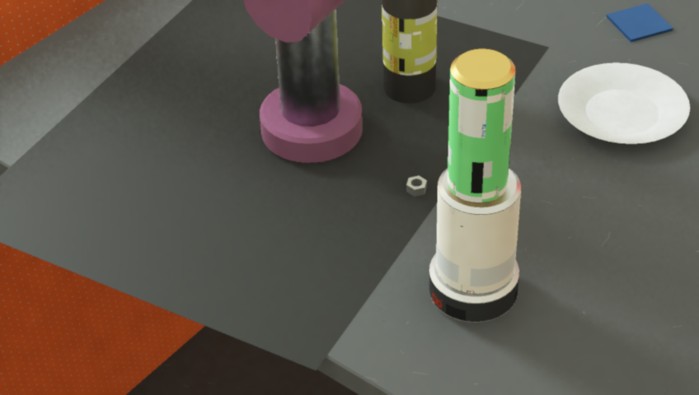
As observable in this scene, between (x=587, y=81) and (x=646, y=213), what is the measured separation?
21.0cm

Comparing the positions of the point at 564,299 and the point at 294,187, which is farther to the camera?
the point at 294,187

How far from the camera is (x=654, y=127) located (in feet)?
4.73

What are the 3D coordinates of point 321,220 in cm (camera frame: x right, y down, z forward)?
(-2.9, 2.4, 135.7)

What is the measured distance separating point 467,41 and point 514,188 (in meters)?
0.45

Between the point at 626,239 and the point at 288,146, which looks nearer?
the point at 626,239

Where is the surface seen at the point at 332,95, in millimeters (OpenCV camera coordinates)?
(-18, -108, 1403)

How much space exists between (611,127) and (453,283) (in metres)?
0.33

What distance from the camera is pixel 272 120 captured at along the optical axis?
4.675 ft

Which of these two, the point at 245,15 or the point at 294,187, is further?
the point at 245,15

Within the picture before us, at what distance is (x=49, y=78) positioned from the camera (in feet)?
5.09

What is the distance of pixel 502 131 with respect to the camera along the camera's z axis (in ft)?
3.62

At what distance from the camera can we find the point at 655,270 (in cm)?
129.1

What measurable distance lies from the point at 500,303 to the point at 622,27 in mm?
500

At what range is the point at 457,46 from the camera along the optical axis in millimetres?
1573

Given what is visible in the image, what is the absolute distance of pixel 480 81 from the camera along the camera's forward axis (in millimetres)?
1068

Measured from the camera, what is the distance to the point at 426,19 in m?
1.42
